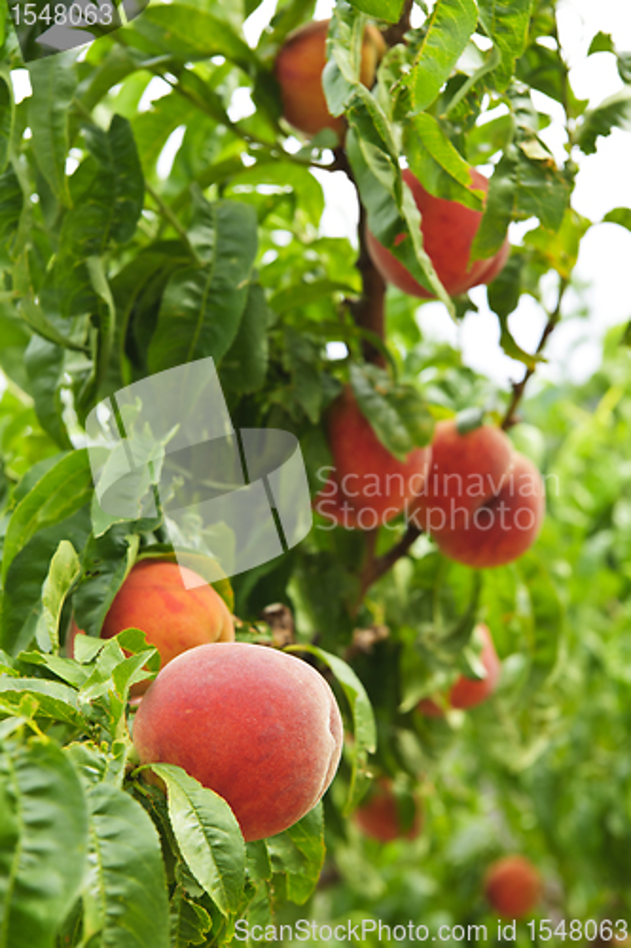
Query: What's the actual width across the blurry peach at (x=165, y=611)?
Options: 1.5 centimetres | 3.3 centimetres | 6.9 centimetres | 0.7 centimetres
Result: 6.9 centimetres
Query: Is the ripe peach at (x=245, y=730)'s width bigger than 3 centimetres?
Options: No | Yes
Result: Yes
